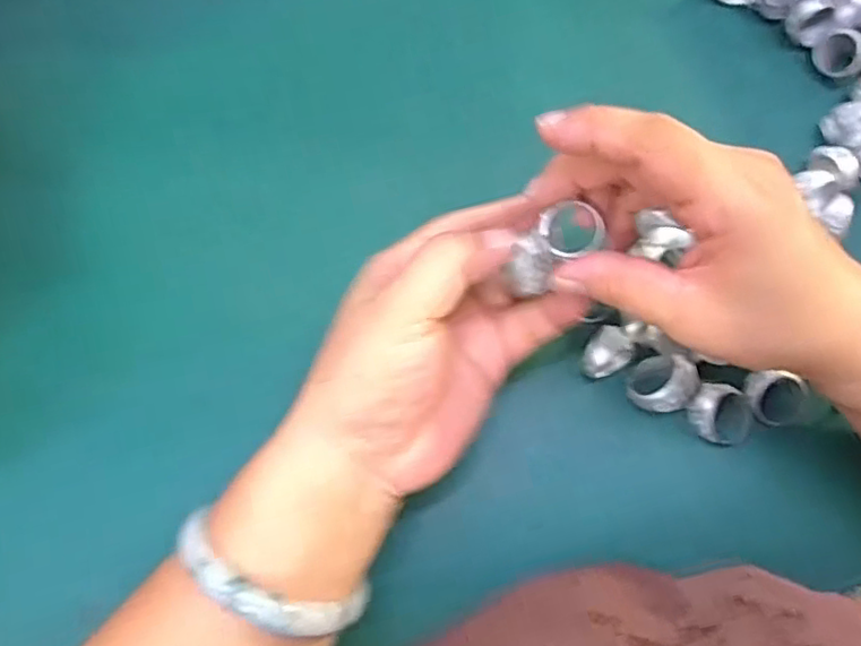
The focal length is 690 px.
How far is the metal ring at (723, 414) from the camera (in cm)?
30.9
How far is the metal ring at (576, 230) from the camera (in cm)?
25.7
